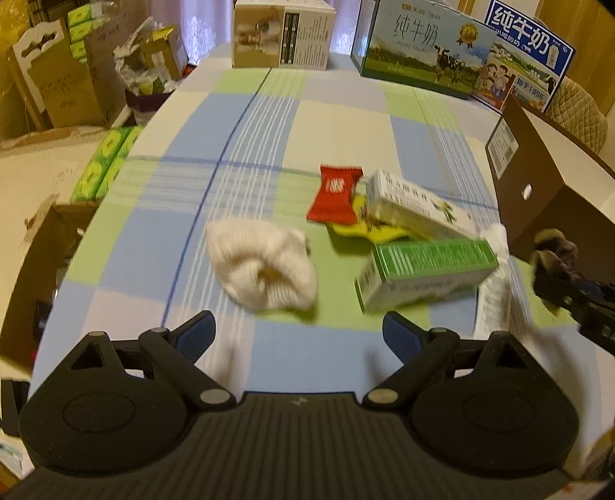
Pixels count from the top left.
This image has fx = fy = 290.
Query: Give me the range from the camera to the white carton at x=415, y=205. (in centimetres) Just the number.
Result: 24.3
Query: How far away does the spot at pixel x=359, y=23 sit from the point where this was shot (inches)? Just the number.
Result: 18.0
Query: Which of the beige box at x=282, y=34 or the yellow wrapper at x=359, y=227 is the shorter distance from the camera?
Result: yellow wrapper
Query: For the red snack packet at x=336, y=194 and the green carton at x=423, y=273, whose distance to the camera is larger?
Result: red snack packet
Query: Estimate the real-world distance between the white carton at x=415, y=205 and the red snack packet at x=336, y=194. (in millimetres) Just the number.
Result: 76
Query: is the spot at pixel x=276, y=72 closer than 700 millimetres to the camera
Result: Yes.
